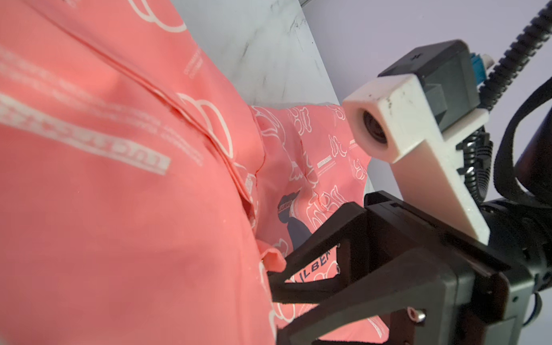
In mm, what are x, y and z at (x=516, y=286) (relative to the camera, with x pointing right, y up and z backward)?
(90, -40, -99)

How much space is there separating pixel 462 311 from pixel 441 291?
1.9 cm

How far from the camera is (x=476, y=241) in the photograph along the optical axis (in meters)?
0.117

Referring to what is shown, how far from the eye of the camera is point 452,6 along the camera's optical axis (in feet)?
1.670

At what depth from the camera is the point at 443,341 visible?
0.111 meters

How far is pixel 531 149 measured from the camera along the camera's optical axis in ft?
0.459

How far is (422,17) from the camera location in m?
0.531

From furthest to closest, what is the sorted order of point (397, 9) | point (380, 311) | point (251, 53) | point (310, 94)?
point (397, 9), point (310, 94), point (251, 53), point (380, 311)

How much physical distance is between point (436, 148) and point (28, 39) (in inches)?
5.13

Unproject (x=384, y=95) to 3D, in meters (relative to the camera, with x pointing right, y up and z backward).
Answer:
(0.040, 0.027, -0.103)

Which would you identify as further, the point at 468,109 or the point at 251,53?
the point at 251,53

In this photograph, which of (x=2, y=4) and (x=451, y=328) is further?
(x=451, y=328)

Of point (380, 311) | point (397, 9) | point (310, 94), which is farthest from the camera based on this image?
point (397, 9)

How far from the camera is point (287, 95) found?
365mm

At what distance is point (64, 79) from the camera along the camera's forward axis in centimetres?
6.4

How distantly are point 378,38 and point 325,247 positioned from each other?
1.761 ft

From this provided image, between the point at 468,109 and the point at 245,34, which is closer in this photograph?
the point at 468,109

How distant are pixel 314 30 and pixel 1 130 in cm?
63.2

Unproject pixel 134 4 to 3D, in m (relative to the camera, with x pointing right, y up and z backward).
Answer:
(-0.050, 0.056, -0.099)

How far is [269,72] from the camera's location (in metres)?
0.341

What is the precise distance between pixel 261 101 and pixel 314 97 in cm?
17.1

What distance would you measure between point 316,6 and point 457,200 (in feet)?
1.917

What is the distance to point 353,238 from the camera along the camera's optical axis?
0.157 metres
